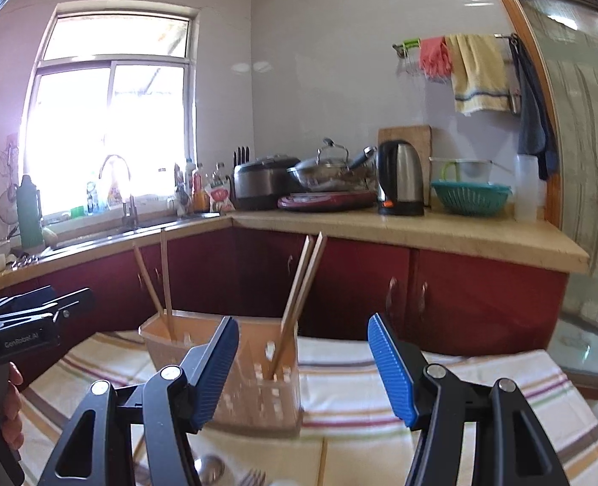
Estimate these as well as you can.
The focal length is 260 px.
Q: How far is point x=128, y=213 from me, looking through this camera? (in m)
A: around 1.068 m
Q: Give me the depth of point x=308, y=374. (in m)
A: around 0.378 m
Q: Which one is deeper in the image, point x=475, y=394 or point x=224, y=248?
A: point x=224, y=248
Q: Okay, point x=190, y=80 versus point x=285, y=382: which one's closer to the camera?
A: point x=285, y=382
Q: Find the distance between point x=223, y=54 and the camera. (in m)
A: around 1.424 m
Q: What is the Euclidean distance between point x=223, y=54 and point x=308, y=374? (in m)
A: around 1.945 m
